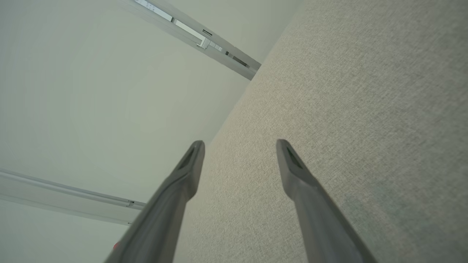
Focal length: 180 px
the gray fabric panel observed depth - 6 in
